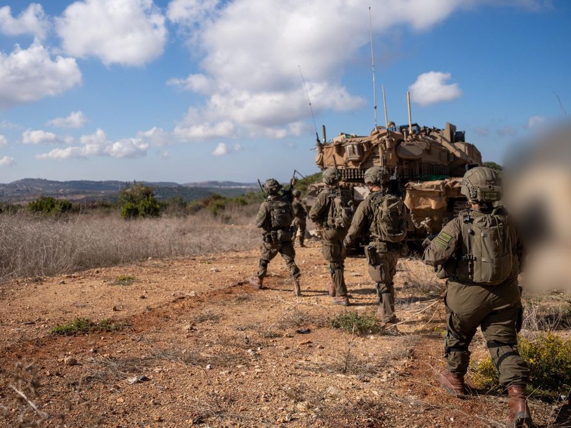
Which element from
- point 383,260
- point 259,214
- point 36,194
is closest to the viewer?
point 383,260

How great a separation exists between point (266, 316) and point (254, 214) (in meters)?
16.3

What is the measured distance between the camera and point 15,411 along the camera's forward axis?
3238 mm

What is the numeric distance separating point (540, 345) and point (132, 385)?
11.5 ft

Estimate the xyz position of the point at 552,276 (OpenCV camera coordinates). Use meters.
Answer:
(1.92, 0.45, 3.48)

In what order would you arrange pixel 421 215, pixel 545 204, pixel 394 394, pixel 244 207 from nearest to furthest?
pixel 545 204, pixel 394 394, pixel 421 215, pixel 244 207

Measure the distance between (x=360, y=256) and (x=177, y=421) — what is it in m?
8.28

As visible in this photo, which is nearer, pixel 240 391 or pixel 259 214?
pixel 240 391

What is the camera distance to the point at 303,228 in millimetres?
12138

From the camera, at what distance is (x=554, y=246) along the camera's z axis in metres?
3.26

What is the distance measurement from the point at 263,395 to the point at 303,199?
821 centimetres

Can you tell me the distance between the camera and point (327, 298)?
707 centimetres

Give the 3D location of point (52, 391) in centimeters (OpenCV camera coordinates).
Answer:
(-179, 136, 355)

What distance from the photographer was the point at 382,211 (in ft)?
18.1

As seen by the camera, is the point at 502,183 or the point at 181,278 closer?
the point at 502,183

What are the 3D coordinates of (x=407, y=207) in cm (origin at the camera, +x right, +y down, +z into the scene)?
(242, -14, 947)

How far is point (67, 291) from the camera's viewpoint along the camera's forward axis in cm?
705

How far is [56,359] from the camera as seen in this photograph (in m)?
4.30

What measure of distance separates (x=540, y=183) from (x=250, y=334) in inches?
133

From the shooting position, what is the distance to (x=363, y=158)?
10721 mm

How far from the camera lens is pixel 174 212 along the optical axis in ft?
64.5

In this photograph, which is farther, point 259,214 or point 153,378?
point 259,214

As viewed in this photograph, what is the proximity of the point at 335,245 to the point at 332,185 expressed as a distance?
99 cm
